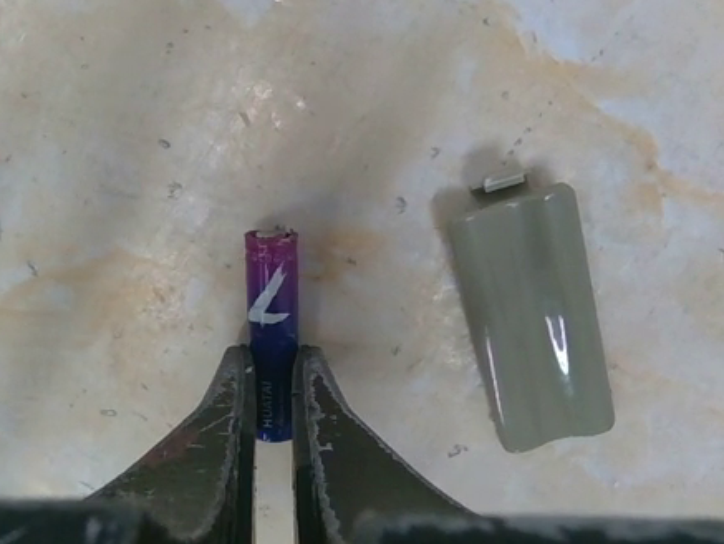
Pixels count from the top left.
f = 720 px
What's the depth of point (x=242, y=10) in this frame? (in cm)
Roughly 13.2 cm from the viewpoint.

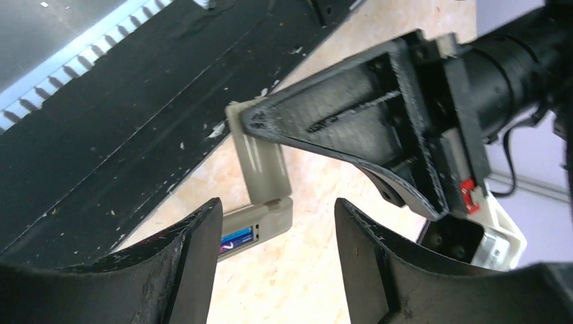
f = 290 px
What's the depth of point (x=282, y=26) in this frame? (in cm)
Roughly 28.1 cm from the viewpoint.

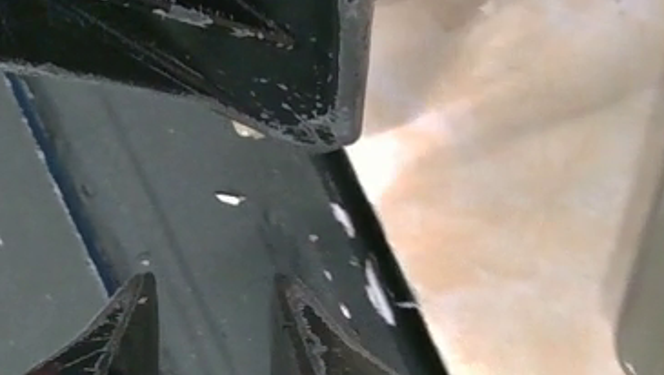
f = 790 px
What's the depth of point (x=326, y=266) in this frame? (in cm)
Roughly 17.4 cm from the viewpoint.

